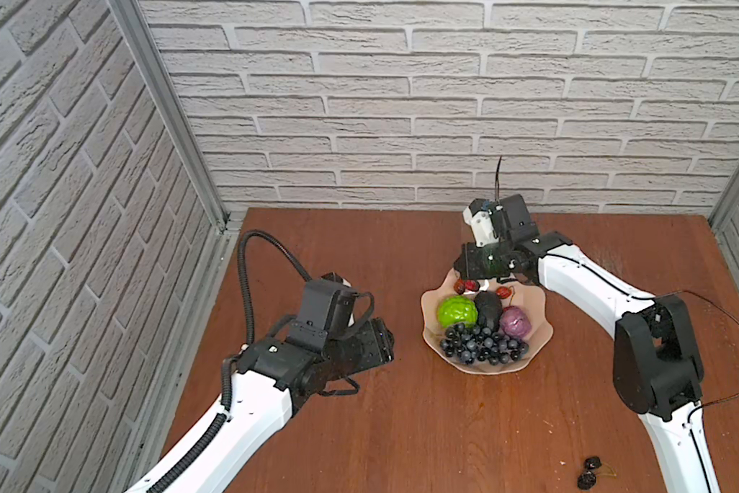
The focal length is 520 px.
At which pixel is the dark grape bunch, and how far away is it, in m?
(470, 344), 0.919 m
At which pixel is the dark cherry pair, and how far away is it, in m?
(590, 464), 0.857 m
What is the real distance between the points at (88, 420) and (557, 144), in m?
1.002
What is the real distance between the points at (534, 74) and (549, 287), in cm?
47.0
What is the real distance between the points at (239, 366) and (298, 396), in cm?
7.0
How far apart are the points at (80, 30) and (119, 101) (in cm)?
12.2
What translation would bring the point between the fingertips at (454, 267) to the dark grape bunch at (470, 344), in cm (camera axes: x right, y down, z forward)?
2.6, 13.8, -11.1
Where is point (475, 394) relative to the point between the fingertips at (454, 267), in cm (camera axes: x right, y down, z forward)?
3.7, 23.4, -7.6
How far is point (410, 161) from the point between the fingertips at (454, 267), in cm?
29.3
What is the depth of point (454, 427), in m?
0.918
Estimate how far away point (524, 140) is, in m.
1.128
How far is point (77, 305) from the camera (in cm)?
78.0
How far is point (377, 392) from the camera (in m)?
0.957
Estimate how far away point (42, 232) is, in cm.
70.8
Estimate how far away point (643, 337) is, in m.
0.610
